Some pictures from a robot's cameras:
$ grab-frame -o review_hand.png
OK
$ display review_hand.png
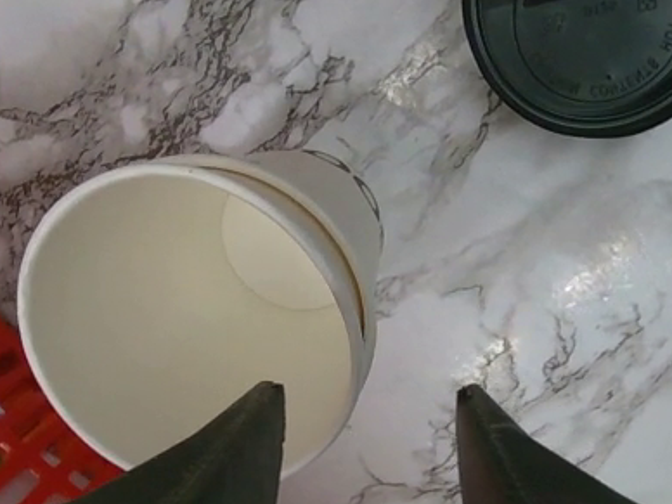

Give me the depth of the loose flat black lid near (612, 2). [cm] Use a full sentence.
From where the picture was taken, the loose flat black lid near (612, 2) is about 23.0cm away.

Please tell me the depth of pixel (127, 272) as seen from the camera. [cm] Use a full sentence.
From where the picture was taken, pixel (127, 272) is about 20.5cm away.

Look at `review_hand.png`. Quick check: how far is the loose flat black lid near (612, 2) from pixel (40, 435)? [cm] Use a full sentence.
Taking depth into account, the loose flat black lid near (612, 2) and pixel (40, 435) are 27.5cm apart.

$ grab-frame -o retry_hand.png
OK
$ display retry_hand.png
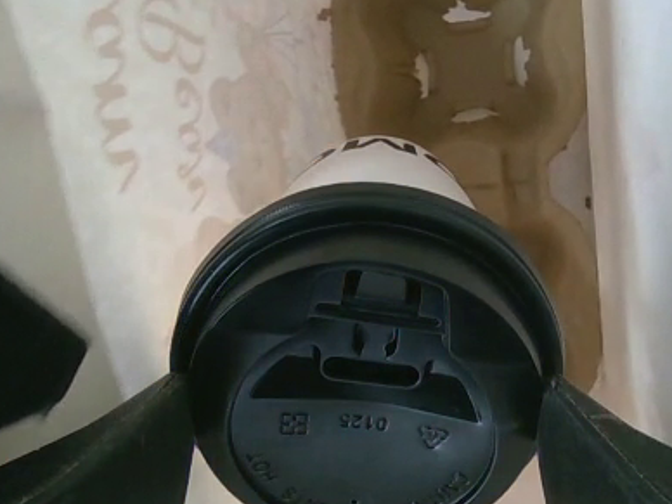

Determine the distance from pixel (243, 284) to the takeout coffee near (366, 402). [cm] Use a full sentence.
The distance from pixel (243, 284) to the takeout coffee near (366, 402) is 3.4cm.

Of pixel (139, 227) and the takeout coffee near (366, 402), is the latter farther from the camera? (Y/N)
N

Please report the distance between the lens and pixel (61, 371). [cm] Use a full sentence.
Measured from the camera, pixel (61, 371) is 11.0cm away.

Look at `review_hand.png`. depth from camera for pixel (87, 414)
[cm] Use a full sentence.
The camera is separated from pixel (87, 414) by 18.6cm.

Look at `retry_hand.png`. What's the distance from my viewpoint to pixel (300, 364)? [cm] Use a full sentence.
As far as I can tell, pixel (300, 364) is 13.2cm from the camera.

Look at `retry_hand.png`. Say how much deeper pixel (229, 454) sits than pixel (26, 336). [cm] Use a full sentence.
Along the depth axis, pixel (229, 454) lies beyond pixel (26, 336) by 3.6cm.

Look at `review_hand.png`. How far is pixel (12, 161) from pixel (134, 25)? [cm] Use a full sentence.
The vector from pixel (12, 161) to pixel (134, 25) has a length of 8.4cm.

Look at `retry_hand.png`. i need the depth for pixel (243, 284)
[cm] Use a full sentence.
Looking through the camera, pixel (243, 284) is about 13.2cm away.

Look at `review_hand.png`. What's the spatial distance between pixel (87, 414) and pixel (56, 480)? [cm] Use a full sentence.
Pixel (56, 480) lies at a distance from pixel (87, 414) of about 10.7cm.

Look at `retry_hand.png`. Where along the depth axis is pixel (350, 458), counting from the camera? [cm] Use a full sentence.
The depth at pixel (350, 458) is 14.0cm.

